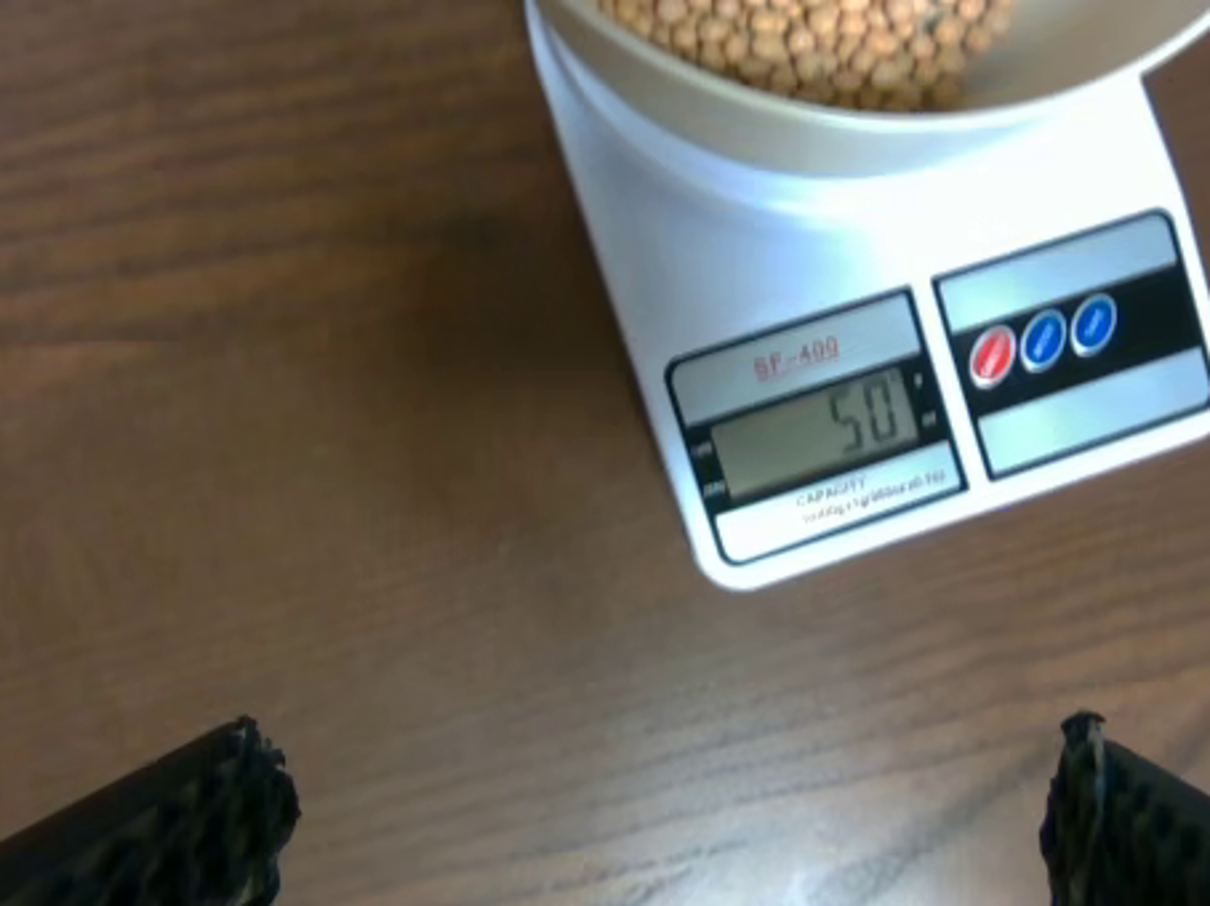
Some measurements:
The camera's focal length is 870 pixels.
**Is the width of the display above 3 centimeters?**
no

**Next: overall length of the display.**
5.2 centimeters

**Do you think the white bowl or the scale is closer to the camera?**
the white bowl

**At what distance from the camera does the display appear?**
22.2 centimeters

